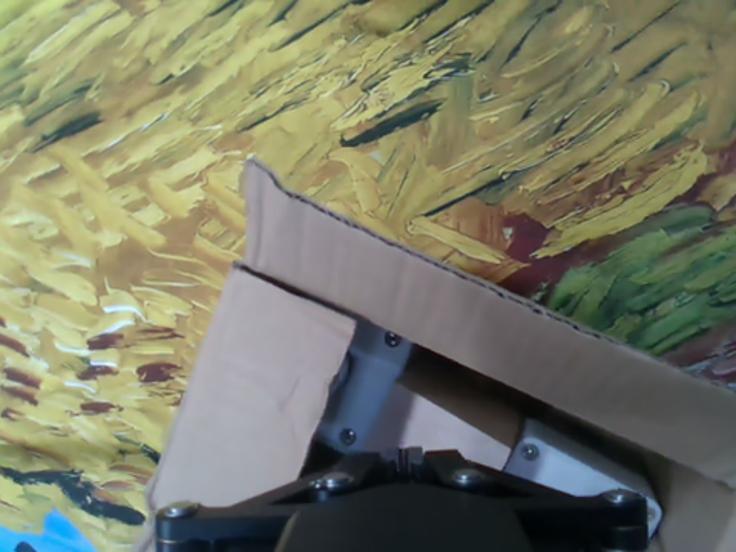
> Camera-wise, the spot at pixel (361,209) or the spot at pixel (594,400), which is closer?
the spot at pixel (594,400)
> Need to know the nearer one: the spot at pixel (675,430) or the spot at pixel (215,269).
The spot at pixel (675,430) is closer.
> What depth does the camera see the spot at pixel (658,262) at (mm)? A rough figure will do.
The camera is 377 millimetres from the spot at pixel (658,262).
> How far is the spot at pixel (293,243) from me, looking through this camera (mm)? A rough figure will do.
Approximately 249 millimetres.
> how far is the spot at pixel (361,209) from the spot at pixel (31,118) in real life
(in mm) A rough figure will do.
About 215 millimetres.
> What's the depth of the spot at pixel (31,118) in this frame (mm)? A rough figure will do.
About 445 millimetres.
